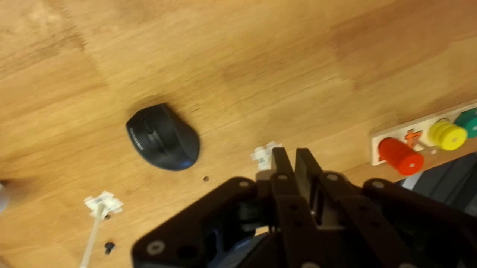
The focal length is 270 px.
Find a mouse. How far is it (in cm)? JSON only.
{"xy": [164, 138], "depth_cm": 33.8}
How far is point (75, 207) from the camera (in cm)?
39.9
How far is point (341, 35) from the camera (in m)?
0.346
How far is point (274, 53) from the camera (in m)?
0.343
